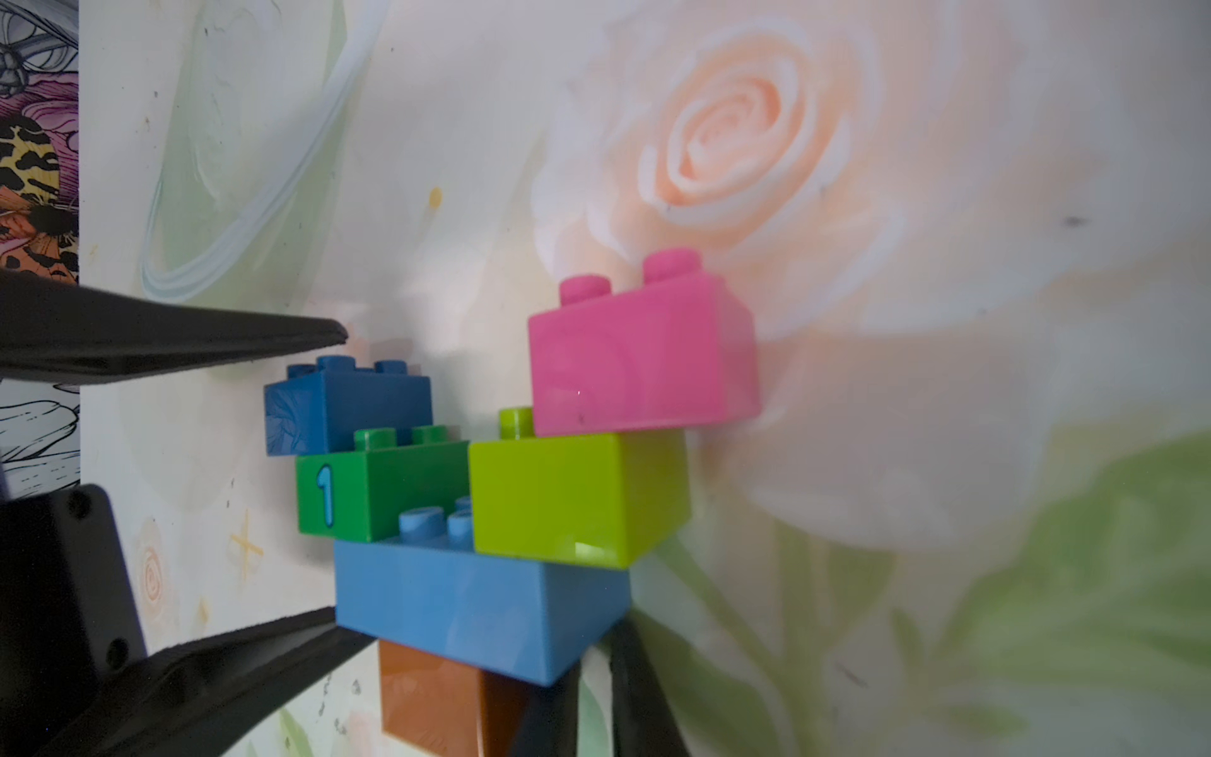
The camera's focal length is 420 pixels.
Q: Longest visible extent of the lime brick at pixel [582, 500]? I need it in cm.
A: 4.3cm.
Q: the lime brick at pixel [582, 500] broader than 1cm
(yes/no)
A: Yes.
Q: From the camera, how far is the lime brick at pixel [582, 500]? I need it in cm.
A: 6.9cm.
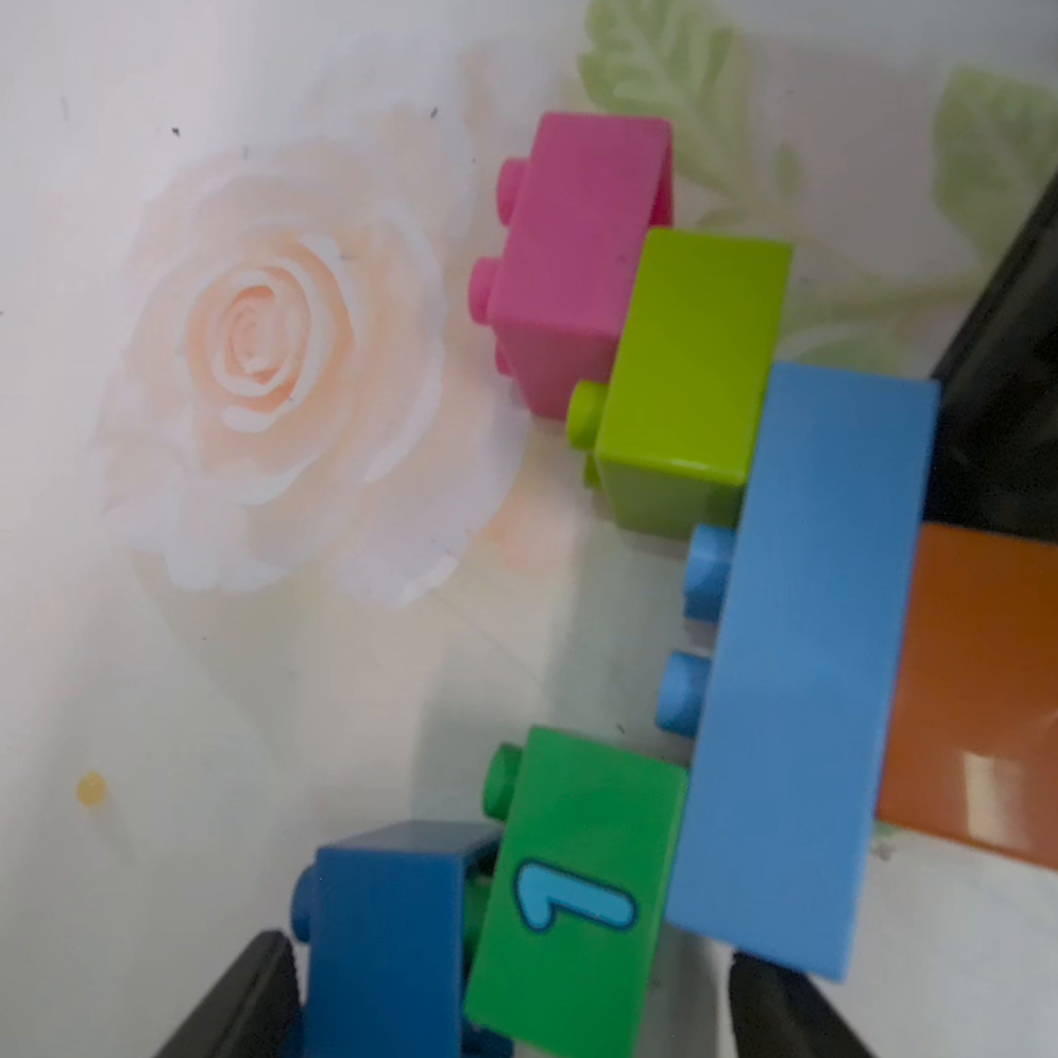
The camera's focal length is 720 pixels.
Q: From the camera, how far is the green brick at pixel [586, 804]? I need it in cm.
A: 8.4cm.
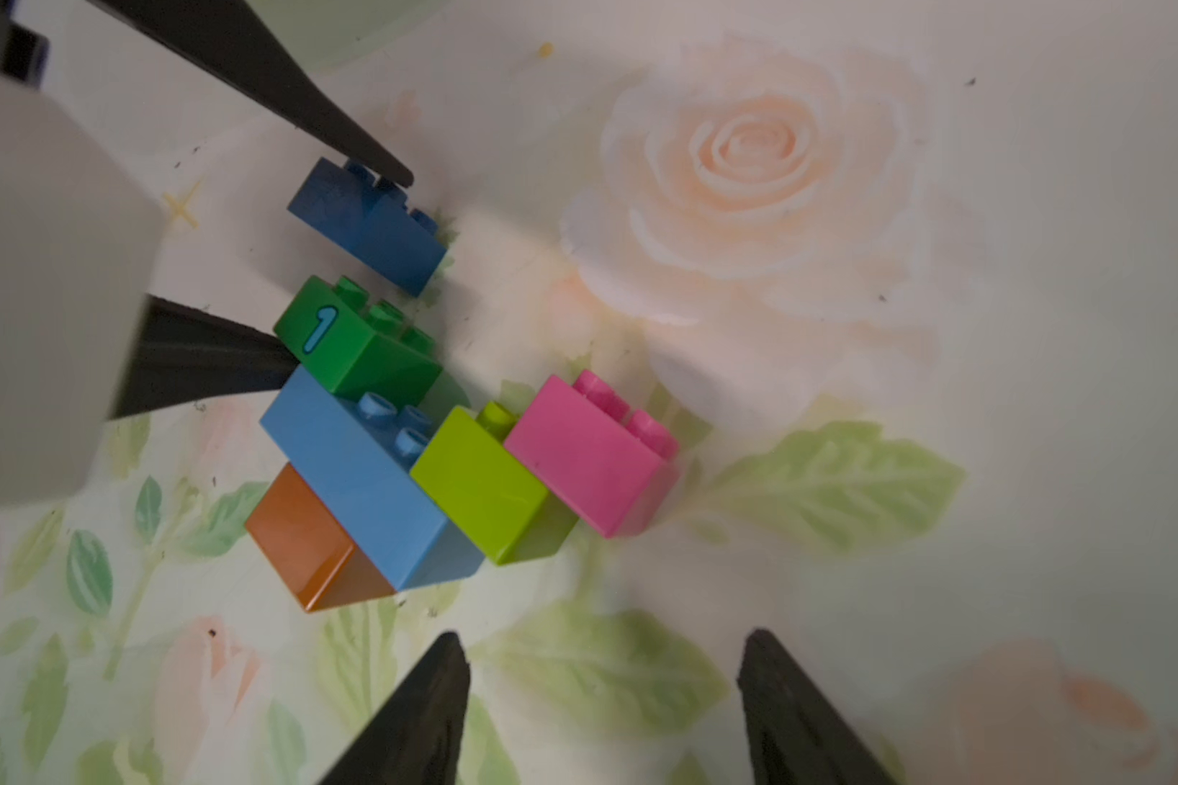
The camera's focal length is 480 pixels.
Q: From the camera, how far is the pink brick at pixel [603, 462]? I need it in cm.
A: 10.6cm.
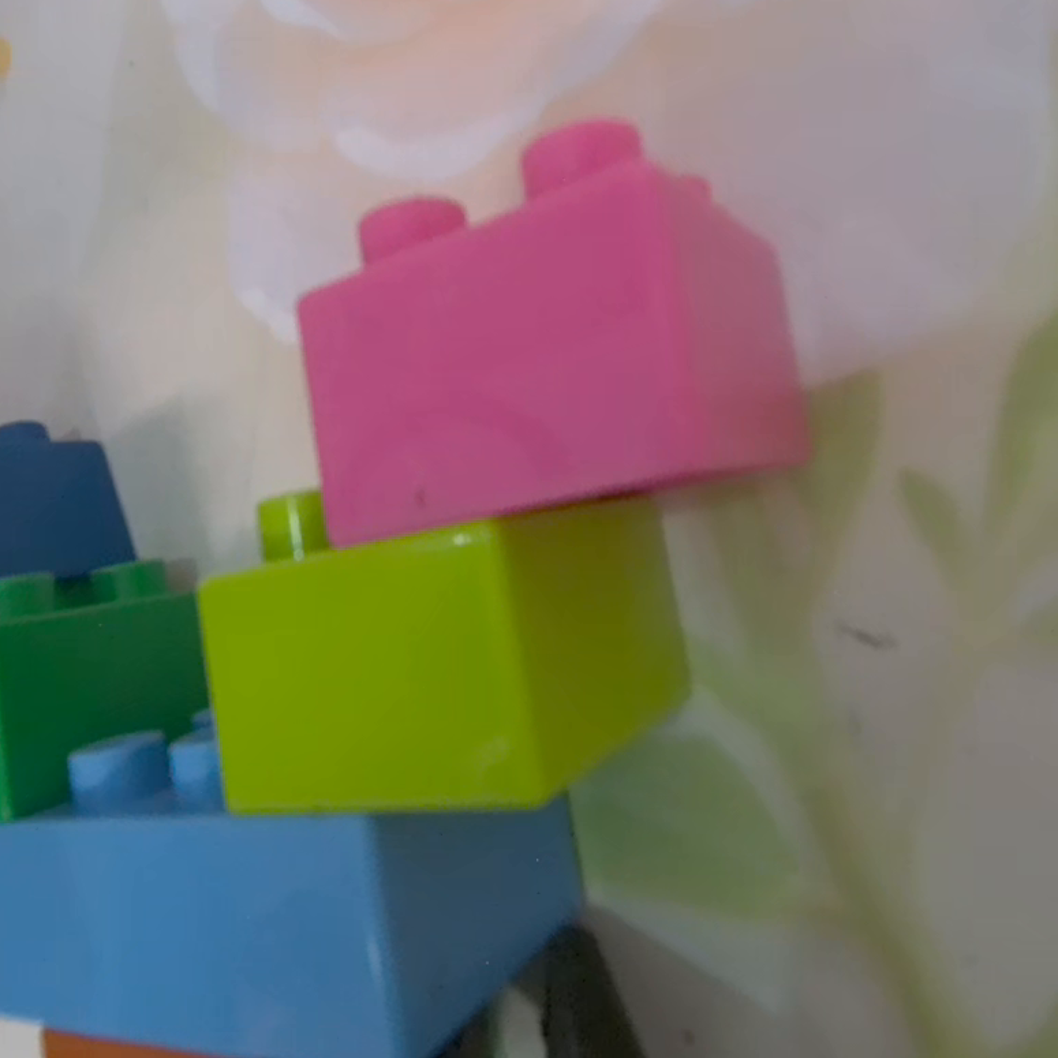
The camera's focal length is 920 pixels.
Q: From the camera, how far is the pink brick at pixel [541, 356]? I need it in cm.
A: 6.6cm.
